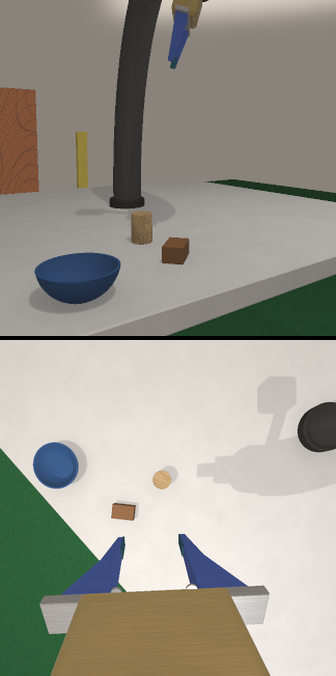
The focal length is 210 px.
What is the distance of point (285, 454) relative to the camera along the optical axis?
44.7 centimetres

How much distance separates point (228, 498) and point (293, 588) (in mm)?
242

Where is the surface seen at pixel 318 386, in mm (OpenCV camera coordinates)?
(290, -236, 436)

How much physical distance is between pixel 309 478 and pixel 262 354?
26.0cm

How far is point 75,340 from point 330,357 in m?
0.494

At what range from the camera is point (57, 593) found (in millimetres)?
1093

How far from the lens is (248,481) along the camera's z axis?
17.73 inches

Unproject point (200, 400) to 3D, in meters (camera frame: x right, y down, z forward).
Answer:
(0.064, -0.215, 0.428)

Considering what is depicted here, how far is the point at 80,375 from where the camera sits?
1.349ft

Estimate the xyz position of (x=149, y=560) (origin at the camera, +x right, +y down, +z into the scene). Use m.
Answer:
(-0.040, 0.116, 0.460)

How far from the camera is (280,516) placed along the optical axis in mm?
461

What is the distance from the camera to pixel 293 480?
1.490ft

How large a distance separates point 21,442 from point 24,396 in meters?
0.093

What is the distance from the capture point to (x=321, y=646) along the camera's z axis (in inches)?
19.61

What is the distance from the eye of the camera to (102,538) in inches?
17.71

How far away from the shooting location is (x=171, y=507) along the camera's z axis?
1.474ft
